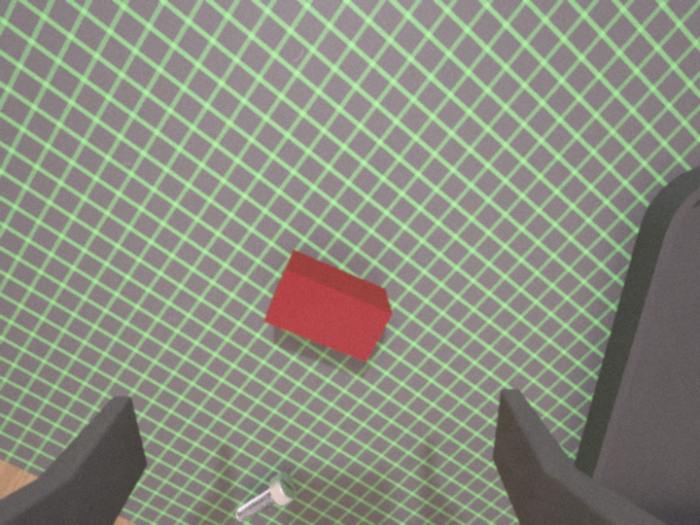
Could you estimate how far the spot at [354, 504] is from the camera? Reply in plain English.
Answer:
In this image, the depth of the spot at [354, 504] is roughly 24.7 centimetres.
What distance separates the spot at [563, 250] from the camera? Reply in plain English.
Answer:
The spot at [563, 250] has a depth from the camera of 19.7 centimetres.
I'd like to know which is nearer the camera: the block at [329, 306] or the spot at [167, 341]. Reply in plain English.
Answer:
From the camera's viewpoint, the closer of the block at [329, 306] and the spot at [167, 341] is the block at [329, 306].
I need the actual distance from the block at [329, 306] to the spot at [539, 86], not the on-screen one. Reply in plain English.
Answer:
The vector from the block at [329, 306] to the spot at [539, 86] has a length of 12.5 centimetres.
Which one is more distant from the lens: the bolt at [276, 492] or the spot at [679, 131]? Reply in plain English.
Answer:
Out of the bolt at [276, 492] and the spot at [679, 131], the one further from the camera is the bolt at [276, 492].
